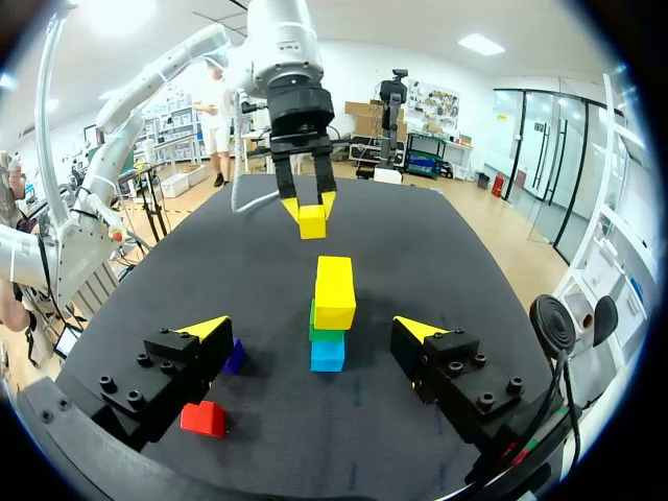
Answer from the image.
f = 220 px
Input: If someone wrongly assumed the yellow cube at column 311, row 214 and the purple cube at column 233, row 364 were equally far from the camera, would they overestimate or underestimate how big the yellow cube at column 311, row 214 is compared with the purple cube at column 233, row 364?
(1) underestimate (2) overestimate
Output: (1)
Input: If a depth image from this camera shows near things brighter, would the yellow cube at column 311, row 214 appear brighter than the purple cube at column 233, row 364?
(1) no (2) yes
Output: (1)
